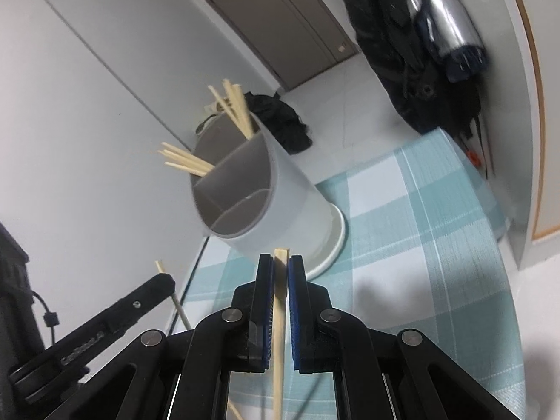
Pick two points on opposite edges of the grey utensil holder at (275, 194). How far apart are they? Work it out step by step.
Physical size: about 10.0 cm
Edges: (220, 238), (299, 168)
Size in pixels = sqrt((299 - 220)^2 + (238 - 168)^2) = 106 px
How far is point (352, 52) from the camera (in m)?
2.142
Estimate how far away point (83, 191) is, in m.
0.882
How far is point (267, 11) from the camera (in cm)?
198.8
